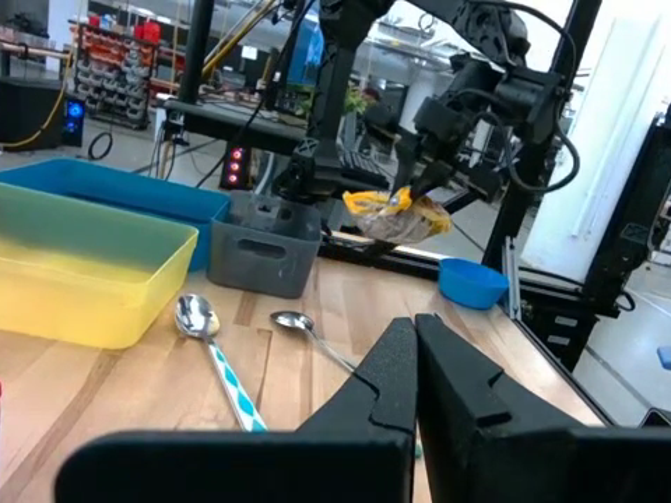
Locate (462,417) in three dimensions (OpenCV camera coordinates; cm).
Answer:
(1.8, 2.4, 6.3)

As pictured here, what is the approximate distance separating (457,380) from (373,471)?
0.038 m

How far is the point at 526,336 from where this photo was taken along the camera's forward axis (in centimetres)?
64.2

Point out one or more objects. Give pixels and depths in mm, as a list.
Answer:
- yellow food packet (393,215): 562 mm

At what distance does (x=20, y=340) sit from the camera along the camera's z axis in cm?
38.6

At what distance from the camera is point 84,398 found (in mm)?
340

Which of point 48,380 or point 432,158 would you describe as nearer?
point 48,380

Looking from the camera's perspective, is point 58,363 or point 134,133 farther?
point 134,133

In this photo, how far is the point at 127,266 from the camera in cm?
55.6

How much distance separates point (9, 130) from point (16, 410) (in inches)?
172.94

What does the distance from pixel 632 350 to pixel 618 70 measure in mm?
1842

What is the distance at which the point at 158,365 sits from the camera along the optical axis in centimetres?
39.6

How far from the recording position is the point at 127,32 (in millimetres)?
4016

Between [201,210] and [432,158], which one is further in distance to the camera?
[201,210]

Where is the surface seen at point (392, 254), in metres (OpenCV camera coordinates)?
(0.102, 0.006, 0.799)

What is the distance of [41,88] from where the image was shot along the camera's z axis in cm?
382.4

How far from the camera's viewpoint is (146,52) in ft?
13.347

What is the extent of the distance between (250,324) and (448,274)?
1.142ft
